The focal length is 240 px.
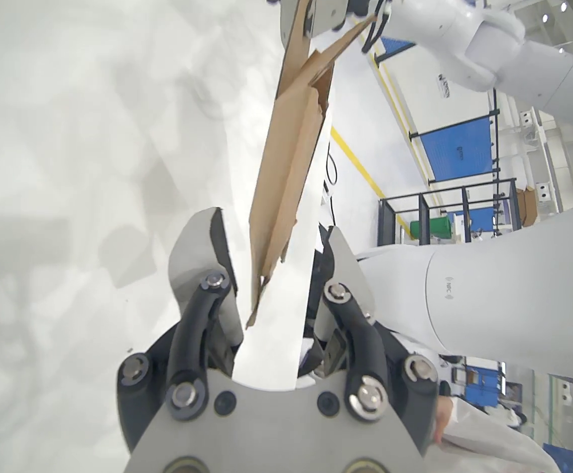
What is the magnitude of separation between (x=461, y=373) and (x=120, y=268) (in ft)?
18.254

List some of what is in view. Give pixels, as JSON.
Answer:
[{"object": "brown carton", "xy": [289, 130]}]

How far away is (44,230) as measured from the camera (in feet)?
0.520

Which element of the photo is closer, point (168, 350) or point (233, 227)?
point (168, 350)

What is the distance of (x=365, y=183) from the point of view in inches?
88.46

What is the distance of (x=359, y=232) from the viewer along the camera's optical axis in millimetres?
2072

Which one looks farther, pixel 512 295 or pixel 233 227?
pixel 512 295

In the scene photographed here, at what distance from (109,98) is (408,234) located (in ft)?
10.989

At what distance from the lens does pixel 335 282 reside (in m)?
0.097

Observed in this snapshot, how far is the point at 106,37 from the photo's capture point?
19.7 cm

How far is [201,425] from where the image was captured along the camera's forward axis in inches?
2.04

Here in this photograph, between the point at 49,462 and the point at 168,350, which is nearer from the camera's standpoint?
the point at 168,350

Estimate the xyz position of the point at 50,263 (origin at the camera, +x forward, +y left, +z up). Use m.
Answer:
(0.160, 0.169, -0.019)

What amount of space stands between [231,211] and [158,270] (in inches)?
4.50

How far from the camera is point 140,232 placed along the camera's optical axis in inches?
8.39

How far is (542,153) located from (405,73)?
2.792 meters

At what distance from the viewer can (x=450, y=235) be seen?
2.787 m

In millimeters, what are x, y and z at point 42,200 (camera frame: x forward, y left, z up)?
(159, 175, 26)
